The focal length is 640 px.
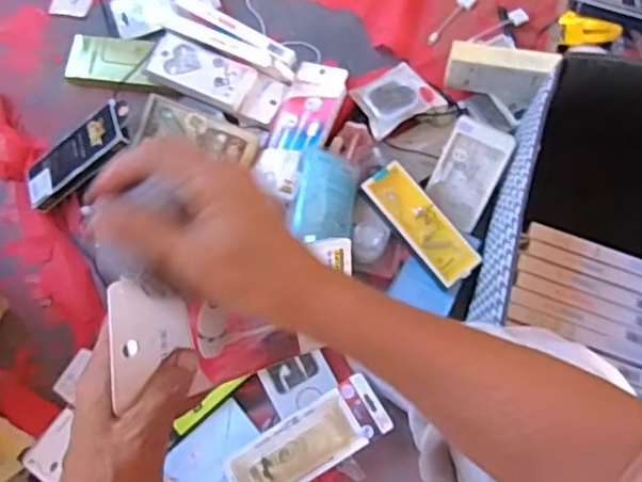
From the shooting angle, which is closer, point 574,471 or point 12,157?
point 574,471

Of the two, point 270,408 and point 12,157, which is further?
point 12,157

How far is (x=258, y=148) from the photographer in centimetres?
87.7

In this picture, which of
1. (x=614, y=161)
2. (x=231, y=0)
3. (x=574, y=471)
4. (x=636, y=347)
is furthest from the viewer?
(x=231, y=0)

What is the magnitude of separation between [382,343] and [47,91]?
2.754 feet

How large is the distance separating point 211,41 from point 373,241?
0.361m

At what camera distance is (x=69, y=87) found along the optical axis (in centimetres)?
97.1

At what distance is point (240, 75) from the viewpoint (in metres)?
0.907

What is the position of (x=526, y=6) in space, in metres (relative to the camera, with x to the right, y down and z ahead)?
(0.331, -0.377, 1.028)

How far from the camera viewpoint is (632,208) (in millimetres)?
872

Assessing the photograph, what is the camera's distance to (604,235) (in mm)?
901

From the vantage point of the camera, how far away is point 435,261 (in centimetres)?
83.0

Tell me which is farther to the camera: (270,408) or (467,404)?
(270,408)

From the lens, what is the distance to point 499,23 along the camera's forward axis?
3.314 ft

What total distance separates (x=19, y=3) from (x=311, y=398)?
0.778 metres

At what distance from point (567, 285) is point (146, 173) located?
0.623 meters

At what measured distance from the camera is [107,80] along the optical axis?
37.23 inches

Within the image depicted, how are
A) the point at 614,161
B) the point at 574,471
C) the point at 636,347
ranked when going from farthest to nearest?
the point at 614,161, the point at 636,347, the point at 574,471

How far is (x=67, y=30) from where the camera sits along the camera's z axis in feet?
3.324

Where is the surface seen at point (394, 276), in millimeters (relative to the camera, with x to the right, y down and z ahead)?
(98, 48, 860)

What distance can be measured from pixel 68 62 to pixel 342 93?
0.435 meters

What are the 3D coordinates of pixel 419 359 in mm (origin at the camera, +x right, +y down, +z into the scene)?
(50, 60, 321)

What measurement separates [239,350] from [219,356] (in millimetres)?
17
